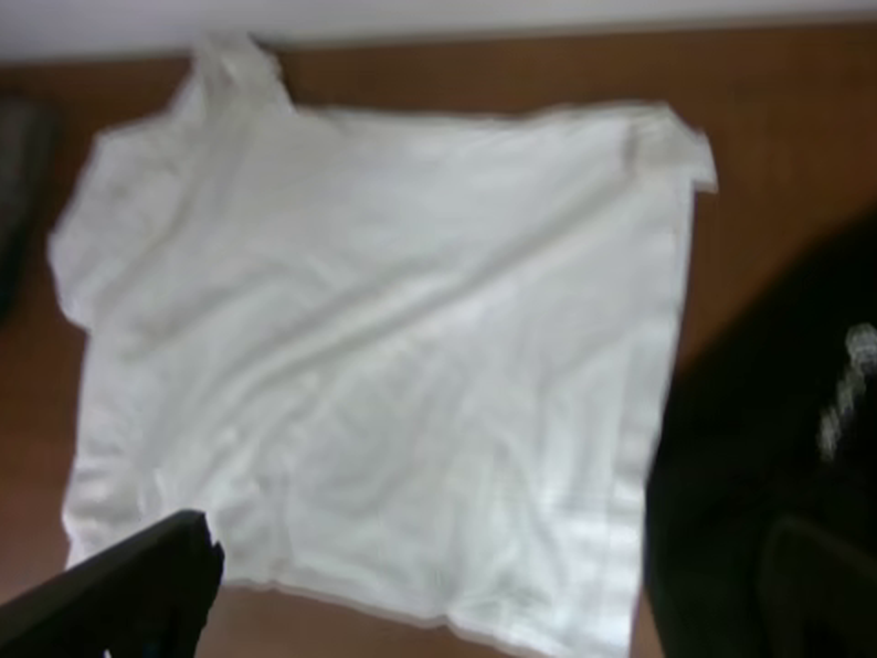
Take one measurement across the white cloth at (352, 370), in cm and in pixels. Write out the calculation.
True size ≈ 43.1 cm
Edges: (313, 590), (399, 115)
Size in the image = √((399 - 313)² + (590 - 115)²) = 483 px
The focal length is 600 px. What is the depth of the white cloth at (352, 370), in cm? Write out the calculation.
Depth = focal length × true size / size in the image = 600 × 43.1 / 483 = 53.5 cm
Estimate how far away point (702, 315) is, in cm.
46.6
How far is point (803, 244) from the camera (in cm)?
46.0
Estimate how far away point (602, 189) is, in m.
0.506
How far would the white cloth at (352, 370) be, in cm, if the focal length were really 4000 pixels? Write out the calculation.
Depth = focal length × true size / size in the image = 4000 × 43.1 / 483 = 356.9 cm
